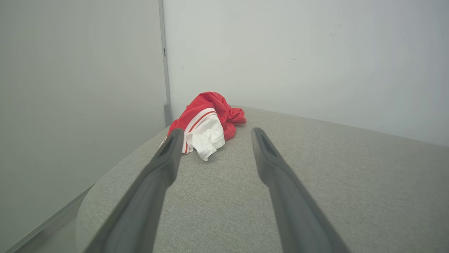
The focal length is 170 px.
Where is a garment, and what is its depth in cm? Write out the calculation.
Pixel: (208, 119)
Edges: (186, 108), (224, 142)
Size in pixels = sqrt((224 - 186)**2 + (142 - 108)**2) = 51 px
True size ~ 10.7 cm
Distance = focal length * true size / size in pixels = 170 * 10.7 / 51 = 35.7 cm
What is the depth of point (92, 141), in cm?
60.3
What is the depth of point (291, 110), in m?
0.73
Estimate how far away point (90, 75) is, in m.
0.55
